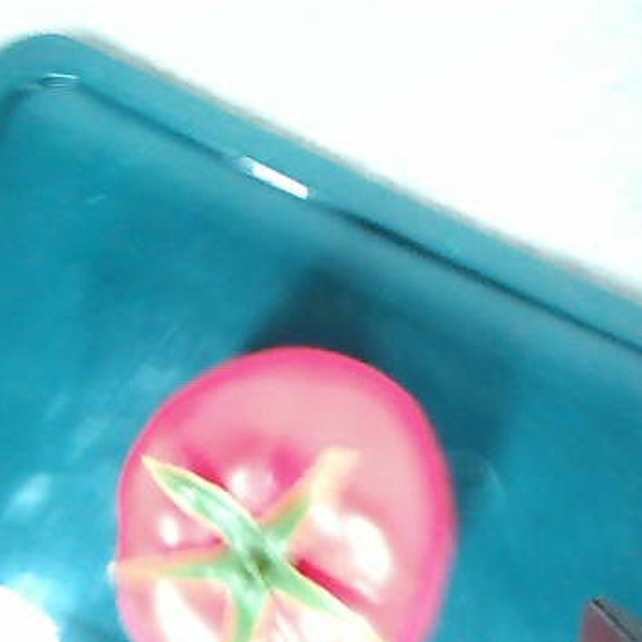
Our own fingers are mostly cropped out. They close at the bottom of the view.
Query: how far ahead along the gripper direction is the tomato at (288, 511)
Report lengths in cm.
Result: 4.8 cm.
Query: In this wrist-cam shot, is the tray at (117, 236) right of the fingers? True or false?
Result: False.
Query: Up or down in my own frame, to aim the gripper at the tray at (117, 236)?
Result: Up.
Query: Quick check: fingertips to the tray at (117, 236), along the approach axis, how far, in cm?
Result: 13.5 cm.
